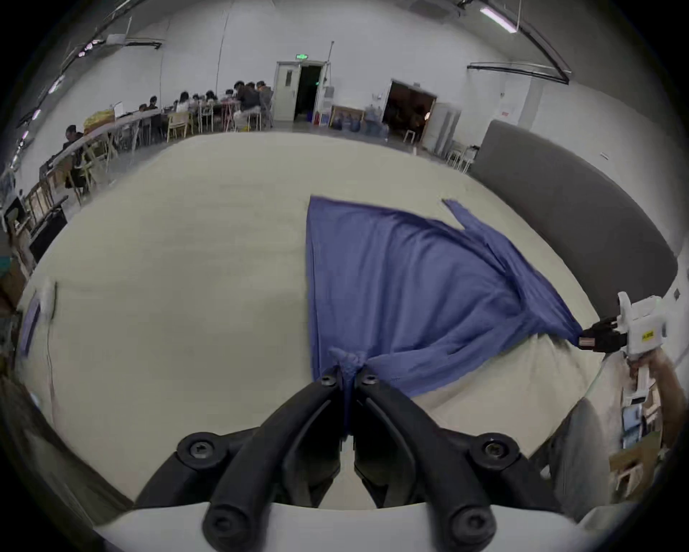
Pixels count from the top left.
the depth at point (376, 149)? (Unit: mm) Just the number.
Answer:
1001
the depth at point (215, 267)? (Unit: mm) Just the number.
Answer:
232
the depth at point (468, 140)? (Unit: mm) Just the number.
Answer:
5584
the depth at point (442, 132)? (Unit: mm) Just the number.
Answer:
4753
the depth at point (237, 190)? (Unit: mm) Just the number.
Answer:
385
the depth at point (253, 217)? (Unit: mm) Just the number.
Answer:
320
